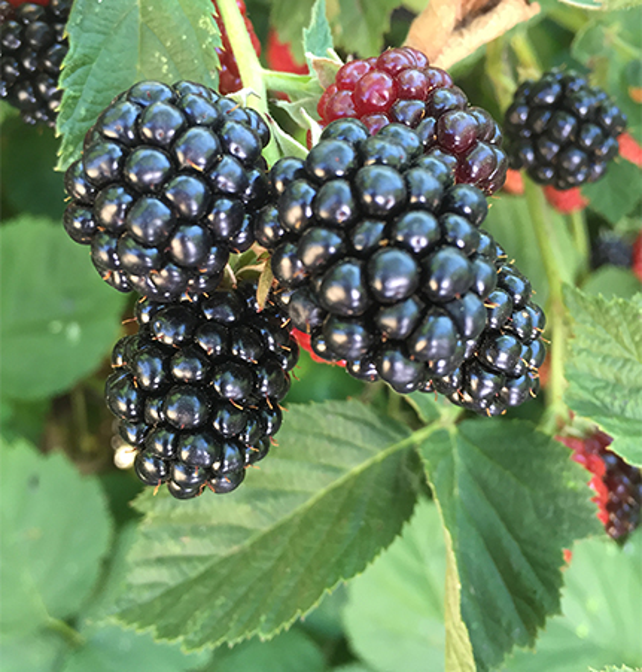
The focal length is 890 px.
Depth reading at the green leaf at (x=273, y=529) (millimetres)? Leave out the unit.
98
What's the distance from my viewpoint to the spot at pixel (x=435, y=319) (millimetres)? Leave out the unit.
64
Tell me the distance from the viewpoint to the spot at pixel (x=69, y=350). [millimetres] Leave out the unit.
132
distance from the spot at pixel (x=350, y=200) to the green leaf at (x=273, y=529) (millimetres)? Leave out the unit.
46
